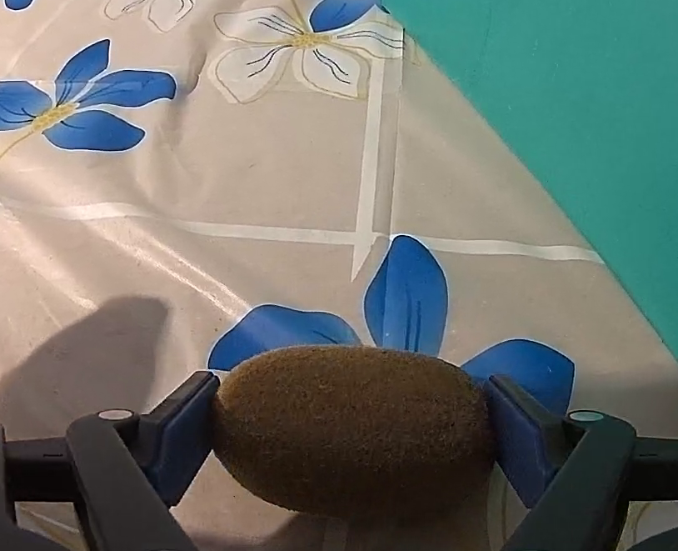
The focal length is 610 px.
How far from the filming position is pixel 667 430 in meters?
0.161

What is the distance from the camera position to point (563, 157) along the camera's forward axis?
0.672ft

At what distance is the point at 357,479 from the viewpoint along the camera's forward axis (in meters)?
0.116

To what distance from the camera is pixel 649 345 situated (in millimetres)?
180

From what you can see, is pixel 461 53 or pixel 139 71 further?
pixel 139 71

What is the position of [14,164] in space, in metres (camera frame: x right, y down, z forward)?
(-0.138, -0.045, 0.236)

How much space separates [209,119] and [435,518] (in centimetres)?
18.1

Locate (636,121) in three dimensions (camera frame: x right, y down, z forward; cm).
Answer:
(8.7, -4.4, 16.3)

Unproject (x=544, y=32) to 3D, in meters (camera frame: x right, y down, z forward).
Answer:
(0.070, -0.082, 0.191)

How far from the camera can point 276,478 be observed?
118 millimetres

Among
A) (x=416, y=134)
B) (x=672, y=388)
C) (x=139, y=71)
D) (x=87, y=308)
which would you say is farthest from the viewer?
(x=139, y=71)

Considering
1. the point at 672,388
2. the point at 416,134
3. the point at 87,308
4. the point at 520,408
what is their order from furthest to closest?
the point at 416,134, the point at 87,308, the point at 672,388, the point at 520,408

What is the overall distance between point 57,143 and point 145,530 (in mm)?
221

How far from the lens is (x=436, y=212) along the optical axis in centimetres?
21.6

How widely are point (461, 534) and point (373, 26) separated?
0.245 m

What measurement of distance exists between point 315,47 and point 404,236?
12.8 cm

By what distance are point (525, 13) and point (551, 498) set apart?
0.177 m

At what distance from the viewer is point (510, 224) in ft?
0.698

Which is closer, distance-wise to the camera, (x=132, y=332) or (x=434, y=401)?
(x=434, y=401)

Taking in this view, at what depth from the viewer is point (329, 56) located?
0.280m

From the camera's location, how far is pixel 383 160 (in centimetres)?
23.3

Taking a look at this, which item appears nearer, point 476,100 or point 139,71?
point 476,100

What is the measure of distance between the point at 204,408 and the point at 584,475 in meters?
0.075
